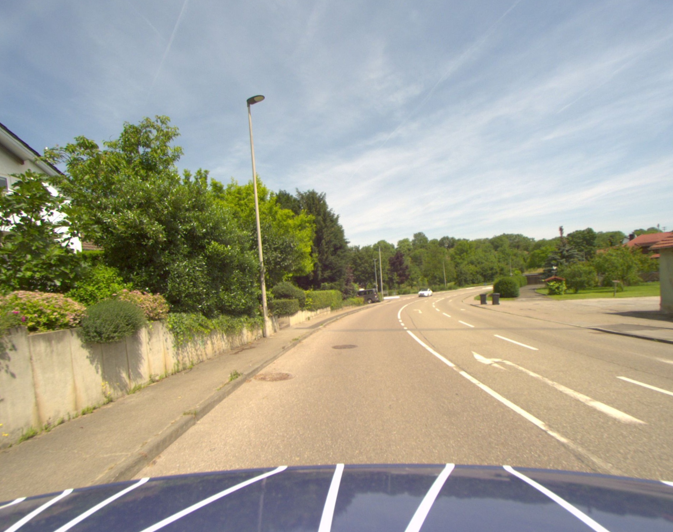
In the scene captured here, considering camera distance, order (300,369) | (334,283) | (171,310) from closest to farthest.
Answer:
1. (171,310)
2. (300,369)
3. (334,283)

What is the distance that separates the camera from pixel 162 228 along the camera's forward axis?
6.37 metres

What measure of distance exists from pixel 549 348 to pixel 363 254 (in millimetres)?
69538

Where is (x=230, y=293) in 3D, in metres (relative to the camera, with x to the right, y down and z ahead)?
(-2.87, 0.78, 8.85)

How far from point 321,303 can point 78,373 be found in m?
17.9

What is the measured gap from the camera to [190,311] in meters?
7.09

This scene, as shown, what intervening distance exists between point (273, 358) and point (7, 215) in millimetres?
5477

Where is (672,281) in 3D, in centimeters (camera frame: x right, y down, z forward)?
(1917, 89, 1829)

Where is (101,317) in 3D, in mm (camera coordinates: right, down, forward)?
(-3319, 746, 4590)

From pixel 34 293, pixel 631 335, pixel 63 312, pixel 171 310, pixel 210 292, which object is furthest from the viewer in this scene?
pixel 631 335

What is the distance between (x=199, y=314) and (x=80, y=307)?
2268mm

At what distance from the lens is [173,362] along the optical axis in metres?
6.21

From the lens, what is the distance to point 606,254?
46.5m

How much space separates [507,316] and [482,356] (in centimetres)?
1442

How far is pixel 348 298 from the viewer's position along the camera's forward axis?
111ft

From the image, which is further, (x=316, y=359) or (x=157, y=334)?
(x=316, y=359)

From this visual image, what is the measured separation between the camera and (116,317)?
4628 mm

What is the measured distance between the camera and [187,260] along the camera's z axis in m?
7.43

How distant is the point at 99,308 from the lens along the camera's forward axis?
5.49 metres

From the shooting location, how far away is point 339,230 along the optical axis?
3044 centimetres

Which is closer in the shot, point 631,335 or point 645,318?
point 631,335

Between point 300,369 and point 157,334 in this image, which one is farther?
point 300,369

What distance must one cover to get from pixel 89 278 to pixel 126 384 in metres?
2.19
